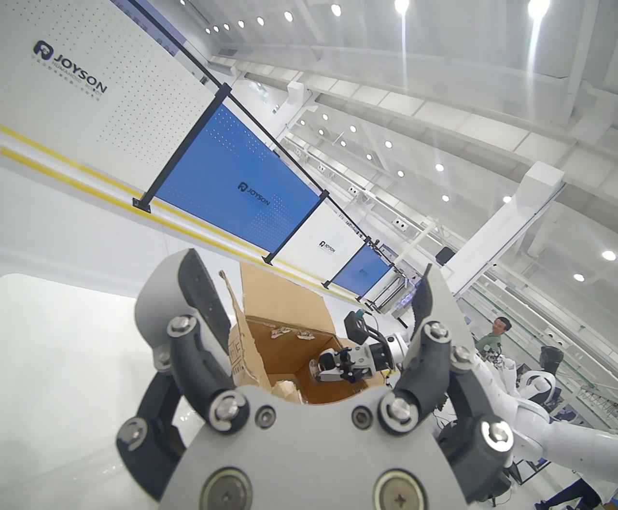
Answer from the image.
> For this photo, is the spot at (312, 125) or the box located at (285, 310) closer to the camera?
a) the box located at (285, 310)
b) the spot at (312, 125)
a) the box located at (285, 310)
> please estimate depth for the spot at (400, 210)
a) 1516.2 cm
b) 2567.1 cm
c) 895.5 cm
c) 895.5 cm
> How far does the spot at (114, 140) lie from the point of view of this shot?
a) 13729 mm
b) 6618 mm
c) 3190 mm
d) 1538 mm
d) 1538 mm
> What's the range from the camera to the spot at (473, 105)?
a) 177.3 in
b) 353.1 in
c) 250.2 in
c) 250.2 in
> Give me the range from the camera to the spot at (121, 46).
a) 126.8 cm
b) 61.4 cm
a) 126.8 cm
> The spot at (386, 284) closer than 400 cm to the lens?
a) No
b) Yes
a) No
